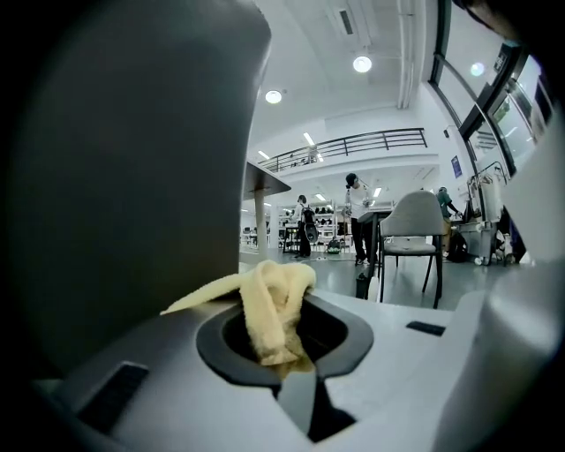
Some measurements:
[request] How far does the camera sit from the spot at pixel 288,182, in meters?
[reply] Approx. 4.745 meters.
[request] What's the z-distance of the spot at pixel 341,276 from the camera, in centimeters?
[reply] Approx. 157.1 centimeters.
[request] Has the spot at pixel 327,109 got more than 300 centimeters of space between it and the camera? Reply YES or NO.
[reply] YES.
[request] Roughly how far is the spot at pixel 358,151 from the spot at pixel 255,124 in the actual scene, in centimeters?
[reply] Approx. 496.1 centimeters.
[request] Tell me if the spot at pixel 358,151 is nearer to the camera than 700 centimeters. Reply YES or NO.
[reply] YES.
